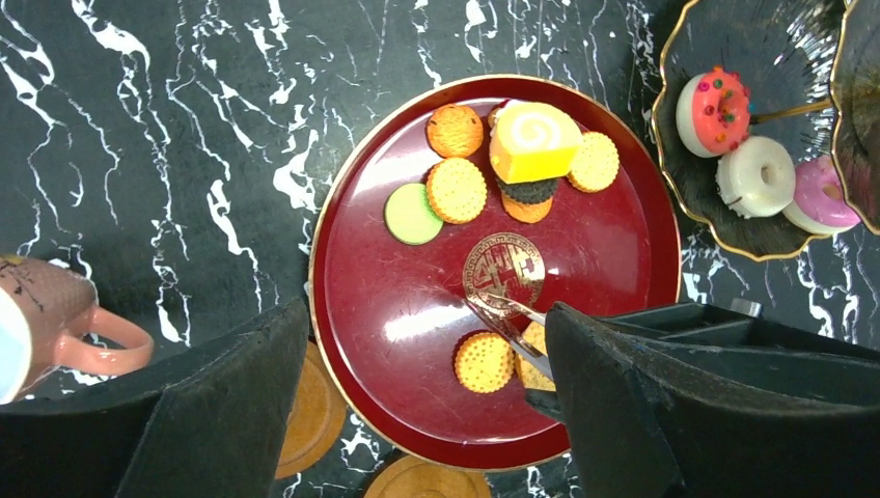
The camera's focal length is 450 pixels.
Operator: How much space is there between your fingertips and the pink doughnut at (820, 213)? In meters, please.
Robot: about 0.408 m
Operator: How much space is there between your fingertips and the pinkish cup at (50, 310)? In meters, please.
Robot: about 0.197 m
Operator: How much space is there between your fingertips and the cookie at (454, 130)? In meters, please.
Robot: about 0.214 m
